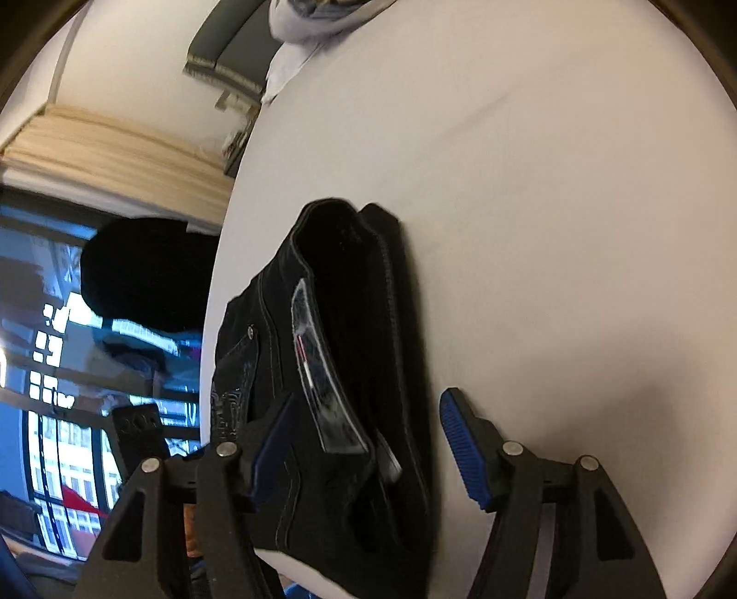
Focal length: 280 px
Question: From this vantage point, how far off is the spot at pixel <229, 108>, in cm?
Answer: 139.8 centimeters

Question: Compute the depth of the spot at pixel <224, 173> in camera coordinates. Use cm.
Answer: 158.9 centimeters

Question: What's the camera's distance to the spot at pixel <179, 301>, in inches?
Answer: 40.0 inches

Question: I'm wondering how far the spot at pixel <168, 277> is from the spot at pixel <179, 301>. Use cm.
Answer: 11.7 centimeters

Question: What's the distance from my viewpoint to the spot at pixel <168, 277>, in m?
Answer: 0.980 meters

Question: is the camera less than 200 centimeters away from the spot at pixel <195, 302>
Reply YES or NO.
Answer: YES

